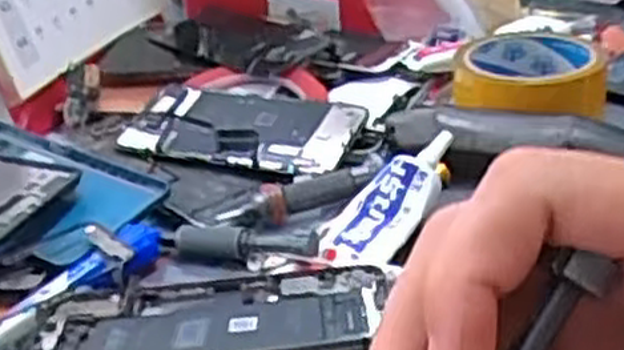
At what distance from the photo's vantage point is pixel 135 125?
0.61 metres

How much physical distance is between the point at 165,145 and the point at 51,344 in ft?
0.66

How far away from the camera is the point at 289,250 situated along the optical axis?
478mm

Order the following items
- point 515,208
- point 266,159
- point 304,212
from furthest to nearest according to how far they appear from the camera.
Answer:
1. point 266,159
2. point 304,212
3. point 515,208

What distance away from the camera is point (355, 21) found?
2.339 feet

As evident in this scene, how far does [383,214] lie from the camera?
0.49 meters

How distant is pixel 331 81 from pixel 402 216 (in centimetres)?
19.5

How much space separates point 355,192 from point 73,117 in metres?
0.22

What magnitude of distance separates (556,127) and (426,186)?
9.0 cm

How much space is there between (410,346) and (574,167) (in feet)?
0.17

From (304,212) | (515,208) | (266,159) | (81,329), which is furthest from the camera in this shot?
(266,159)

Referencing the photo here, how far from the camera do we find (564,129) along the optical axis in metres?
0.52

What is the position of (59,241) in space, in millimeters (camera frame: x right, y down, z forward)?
(-125, 33, 499)

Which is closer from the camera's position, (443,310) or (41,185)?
(443,310)

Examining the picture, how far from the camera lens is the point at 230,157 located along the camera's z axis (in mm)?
563

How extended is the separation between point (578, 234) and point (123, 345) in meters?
0.25

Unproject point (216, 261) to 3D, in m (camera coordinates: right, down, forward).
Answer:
(-0.047, 0.043, 0.491)

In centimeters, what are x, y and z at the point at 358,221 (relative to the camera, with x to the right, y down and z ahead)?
(2.4, 2.3, 48.8)

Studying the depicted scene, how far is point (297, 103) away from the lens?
597 mm

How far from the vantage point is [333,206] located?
51.1cm

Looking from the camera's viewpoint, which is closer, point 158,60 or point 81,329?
point 81,329

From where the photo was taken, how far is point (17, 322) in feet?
1.43

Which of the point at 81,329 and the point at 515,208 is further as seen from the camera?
the point at 81,329
